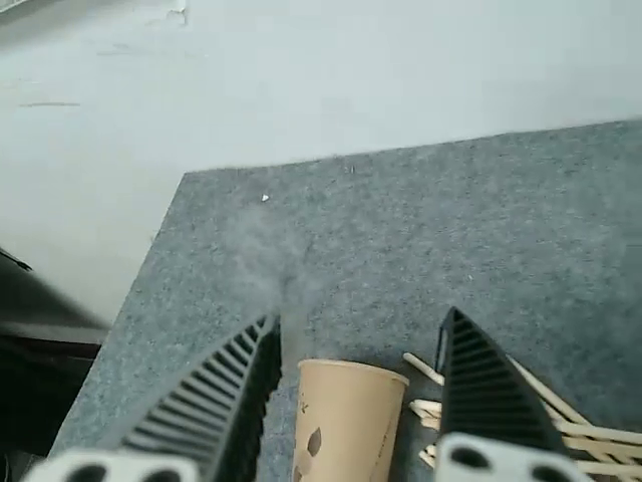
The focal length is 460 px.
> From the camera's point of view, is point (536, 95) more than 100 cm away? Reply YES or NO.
NO
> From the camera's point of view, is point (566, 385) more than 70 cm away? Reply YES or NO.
NO
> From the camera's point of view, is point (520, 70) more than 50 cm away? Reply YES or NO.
NO
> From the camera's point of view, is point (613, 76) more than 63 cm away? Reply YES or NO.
NO
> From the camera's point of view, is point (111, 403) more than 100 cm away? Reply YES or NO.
NO
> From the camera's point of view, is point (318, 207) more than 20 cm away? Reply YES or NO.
YES
